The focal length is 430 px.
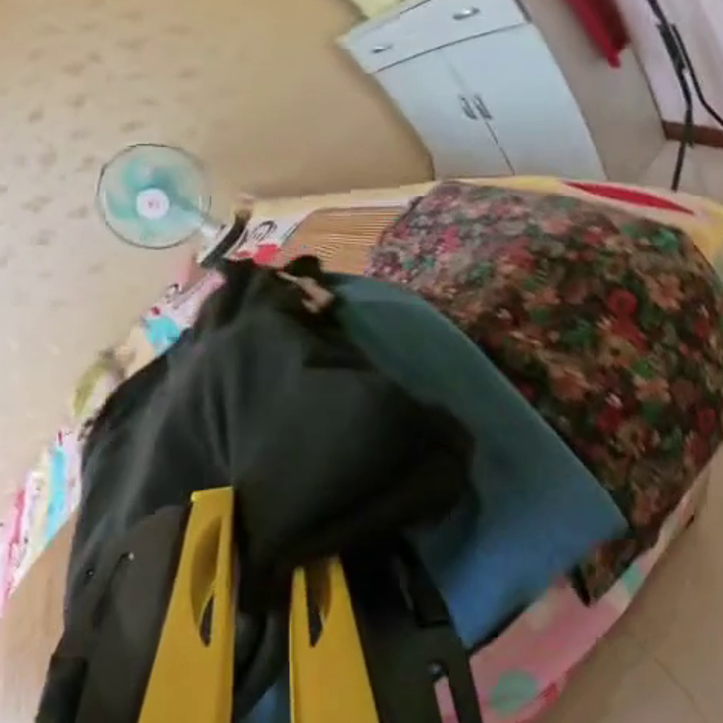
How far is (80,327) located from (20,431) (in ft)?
1.910

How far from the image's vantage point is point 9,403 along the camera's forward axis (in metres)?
1.475

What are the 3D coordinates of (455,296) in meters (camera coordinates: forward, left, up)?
(0.372, -0.079, 0.057)

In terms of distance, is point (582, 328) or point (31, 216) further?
point (31, 216)

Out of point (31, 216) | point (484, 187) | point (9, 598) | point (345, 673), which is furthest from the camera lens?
point (31, 216)

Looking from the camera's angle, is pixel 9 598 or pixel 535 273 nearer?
pixel 535 273

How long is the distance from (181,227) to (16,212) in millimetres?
708

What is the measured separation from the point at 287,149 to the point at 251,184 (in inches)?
8.62

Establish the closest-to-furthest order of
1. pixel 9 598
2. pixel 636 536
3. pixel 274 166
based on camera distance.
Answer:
pixel 636 536 < pixel 9 598 < pixel 274 166

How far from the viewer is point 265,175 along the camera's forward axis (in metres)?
1.770

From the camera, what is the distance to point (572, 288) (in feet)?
1.021

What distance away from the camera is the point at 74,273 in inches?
58.99

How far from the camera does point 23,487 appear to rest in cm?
154.9

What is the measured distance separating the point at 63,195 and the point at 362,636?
1.886m

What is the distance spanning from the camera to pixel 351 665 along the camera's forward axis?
0.199ft

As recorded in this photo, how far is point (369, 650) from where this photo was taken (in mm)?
65

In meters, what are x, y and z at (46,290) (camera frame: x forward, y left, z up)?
(1.456, 1.223, 0.380)

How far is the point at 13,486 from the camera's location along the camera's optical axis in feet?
5.099

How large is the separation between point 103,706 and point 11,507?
2.301m

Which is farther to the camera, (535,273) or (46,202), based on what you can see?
(46,202)

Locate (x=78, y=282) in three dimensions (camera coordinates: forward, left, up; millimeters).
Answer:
(1519, 1101, 395)

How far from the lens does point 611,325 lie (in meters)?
0.286

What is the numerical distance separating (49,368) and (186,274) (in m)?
0.723
